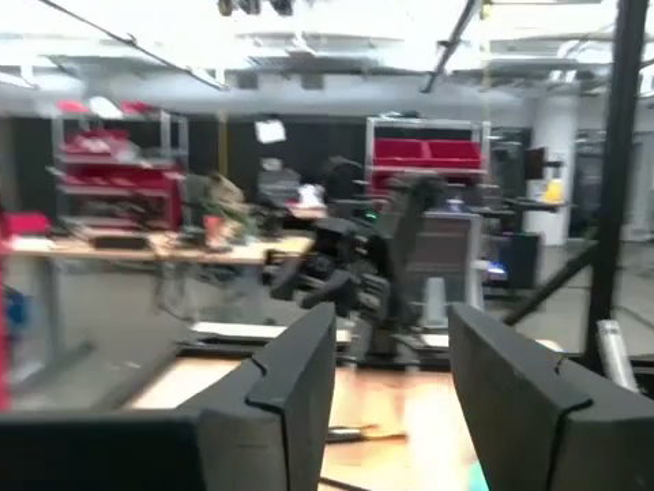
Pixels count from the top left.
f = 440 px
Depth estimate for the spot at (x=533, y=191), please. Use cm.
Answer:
426.1
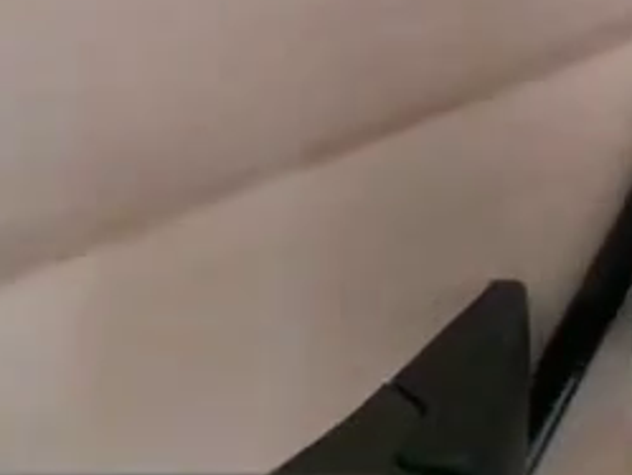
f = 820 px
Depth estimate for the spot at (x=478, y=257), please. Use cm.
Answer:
10.5
